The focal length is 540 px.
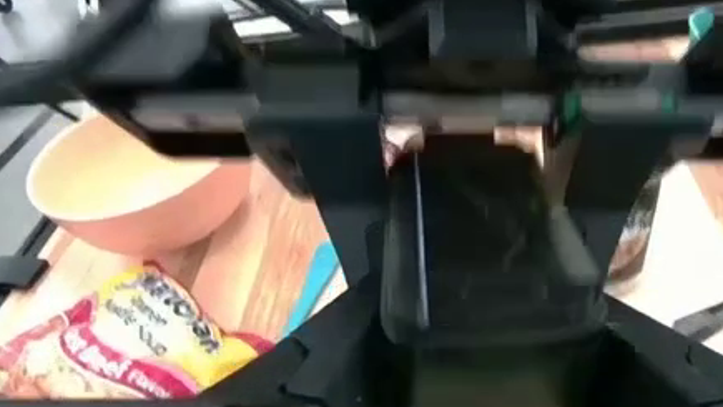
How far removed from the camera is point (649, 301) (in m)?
0.299

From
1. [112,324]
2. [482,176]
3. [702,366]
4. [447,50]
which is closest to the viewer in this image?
[702,366]

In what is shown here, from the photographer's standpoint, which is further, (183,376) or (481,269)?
(183,376)

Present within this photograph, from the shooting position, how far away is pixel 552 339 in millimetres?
69

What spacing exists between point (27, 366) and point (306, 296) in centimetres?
14.9

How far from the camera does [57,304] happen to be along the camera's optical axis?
40.1cm

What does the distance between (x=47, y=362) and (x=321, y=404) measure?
28.4cm

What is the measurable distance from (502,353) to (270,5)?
1.694 feet

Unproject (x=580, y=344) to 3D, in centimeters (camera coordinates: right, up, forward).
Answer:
(3.0, -1.9, 7.0)

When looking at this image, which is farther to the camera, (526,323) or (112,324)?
(112,324)

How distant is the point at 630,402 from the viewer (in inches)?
2.67

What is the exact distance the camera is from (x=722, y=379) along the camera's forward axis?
0.058m

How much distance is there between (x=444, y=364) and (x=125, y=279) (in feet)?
1.053

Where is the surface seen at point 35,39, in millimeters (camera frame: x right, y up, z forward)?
(-1787, 912, 3190)

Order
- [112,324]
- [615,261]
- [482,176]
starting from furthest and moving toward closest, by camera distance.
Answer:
[112,324]
[615,261]
[482,176]

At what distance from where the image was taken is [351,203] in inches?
4.75

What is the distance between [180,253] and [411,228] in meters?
0.355

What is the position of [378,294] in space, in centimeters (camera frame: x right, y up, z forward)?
(0.3, -1.5, 9.1)

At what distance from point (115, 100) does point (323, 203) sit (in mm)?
48

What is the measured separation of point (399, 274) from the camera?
0.080 m

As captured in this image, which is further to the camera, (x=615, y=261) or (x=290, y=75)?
(x=615, y=261)

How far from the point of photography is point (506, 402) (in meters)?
0.074

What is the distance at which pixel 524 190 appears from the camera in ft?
0.295
